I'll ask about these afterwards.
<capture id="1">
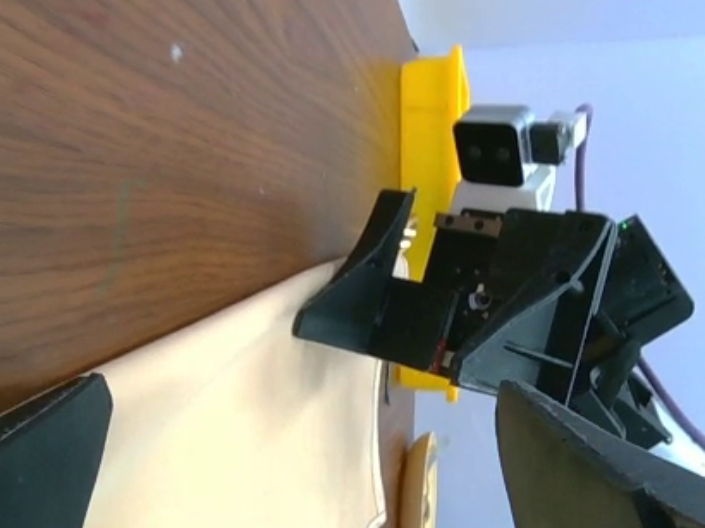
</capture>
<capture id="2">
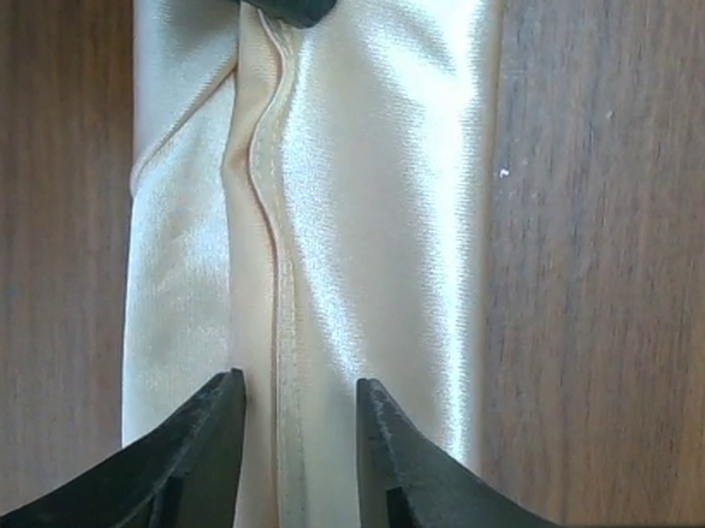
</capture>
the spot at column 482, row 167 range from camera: 17 cm.
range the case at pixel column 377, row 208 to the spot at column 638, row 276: 7 cm.
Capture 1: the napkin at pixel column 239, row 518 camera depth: 27 cm.
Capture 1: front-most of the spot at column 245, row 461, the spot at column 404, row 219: The spot at column 245, row 461.
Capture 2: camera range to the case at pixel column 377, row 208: 16 cm.
